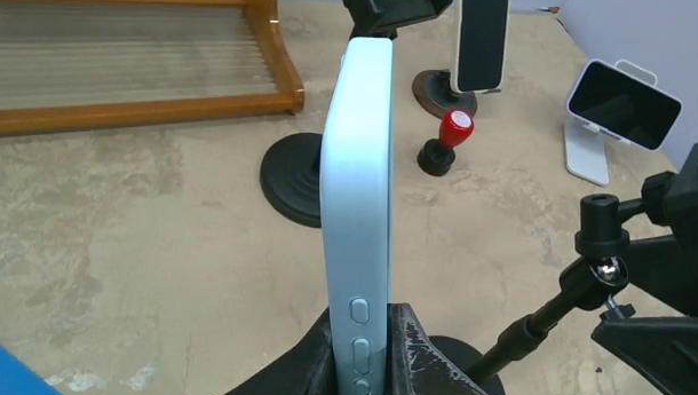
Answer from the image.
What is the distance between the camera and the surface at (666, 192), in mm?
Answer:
194
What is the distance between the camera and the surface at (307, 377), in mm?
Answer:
89
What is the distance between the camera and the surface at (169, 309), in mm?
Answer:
396
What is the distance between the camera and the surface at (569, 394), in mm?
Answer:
443
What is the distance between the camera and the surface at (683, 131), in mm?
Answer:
766
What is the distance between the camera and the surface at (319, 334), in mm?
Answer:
115
